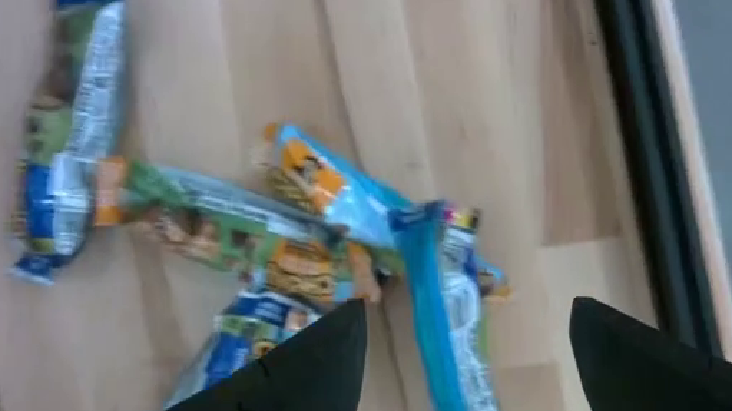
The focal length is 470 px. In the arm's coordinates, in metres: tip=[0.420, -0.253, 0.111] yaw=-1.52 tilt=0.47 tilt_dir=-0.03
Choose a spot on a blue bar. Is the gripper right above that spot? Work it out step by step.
Blue bar: at (453, 332)
Going straight down, the gripper lands at: (456, 310)
Error right in the image ≈ 0.000 m
Error up in the image ≈ -0.008 m
Image right, in the arm's axes = (cos(yaw), sin(yaw)) = (cos(-1.52), sin(-1.52)) = (0.051, -0.999)
Image up, in the arm's axes = (-sin(yaw), cos(yaw)) = (0.999, 0.051)
Move = error right × image right + error up × image up = 0.000 × (0.051, -0.999) + (-0.008) × (0.999, 0.051) = (-0.008, 0.000) m
Target = tip + move = (0.420, -0.253) + (-0.008, 0.000) = (0.412, -0.253) m
Length of the move = √((-0.008)² + 0.000²) = 0.008 m
Lined up (within 0.02 m)? 0.008 < 0.02, so yes
